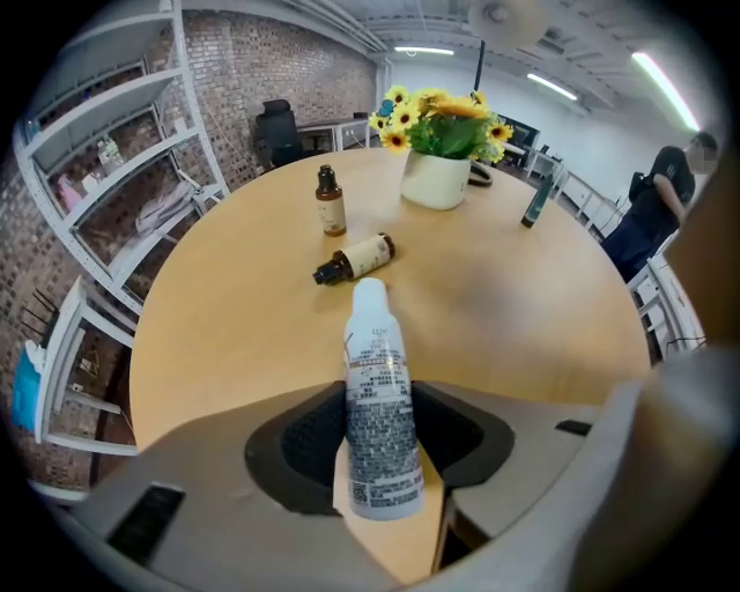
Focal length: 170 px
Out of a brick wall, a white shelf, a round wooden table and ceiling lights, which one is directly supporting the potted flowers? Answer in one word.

Table

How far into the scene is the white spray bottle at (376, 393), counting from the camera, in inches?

3.3 inches

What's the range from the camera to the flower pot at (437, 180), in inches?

8.8 inches

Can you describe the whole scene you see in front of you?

I see a round wooden table with a white pot of yellow flowers, two brown bottles with dark caps, and a dark green tube-like object on it, while a white bottle is between my gripper's jaws. Around the table is a room with brick and white walls, white shelving on the left, a black office chair and desks further back. A person in dark clothes stands on the right.

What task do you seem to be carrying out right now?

I seem to be picking up or placing a white bottle at the table.

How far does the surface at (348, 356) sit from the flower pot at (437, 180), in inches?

10.2 inches

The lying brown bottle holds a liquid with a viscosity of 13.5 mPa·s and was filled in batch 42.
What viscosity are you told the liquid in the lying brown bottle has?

13.5 mPa·s

